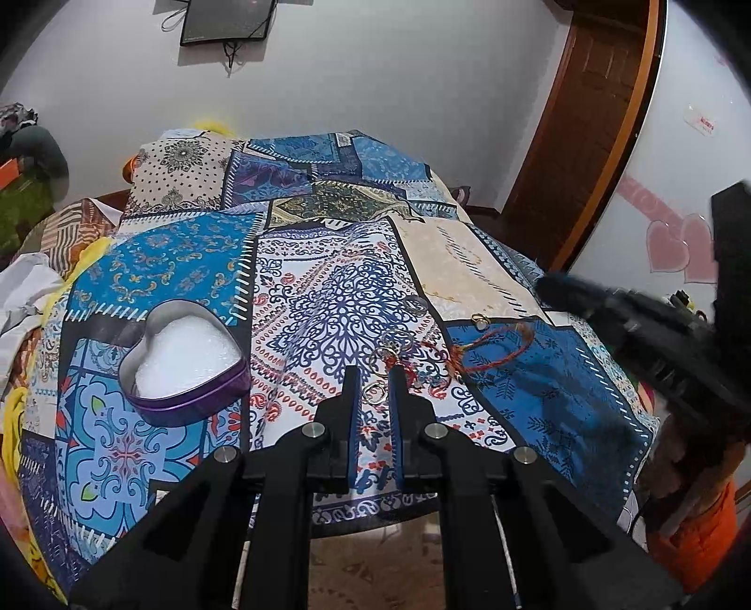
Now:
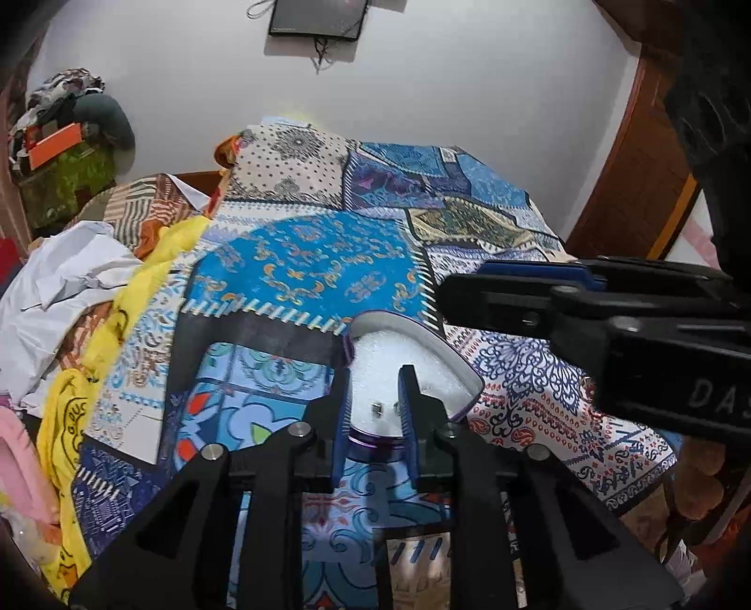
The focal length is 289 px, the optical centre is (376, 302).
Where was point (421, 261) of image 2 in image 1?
[248, 249]
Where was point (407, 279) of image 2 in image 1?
[227, 268]
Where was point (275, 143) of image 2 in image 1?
[164, 158]
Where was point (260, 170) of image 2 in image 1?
[151, 186]
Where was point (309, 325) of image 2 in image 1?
[136, 318]
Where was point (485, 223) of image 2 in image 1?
[355, 200]
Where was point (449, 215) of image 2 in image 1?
[313, 198]
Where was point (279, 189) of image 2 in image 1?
[166, 201]
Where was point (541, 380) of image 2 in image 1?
[311, 354]
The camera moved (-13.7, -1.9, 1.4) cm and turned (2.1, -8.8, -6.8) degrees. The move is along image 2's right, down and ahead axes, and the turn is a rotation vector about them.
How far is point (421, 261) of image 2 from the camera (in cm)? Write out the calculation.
Match in image 1: (248, 249)
Lens distortion: too large to triangulate
Estimated depth ≈ 30.5 cm
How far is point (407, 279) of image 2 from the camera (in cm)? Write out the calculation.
Match in image 1: (227, 268)
Lens distortion: too large to triangulate
Estimated depth ≈ 27.6 cm
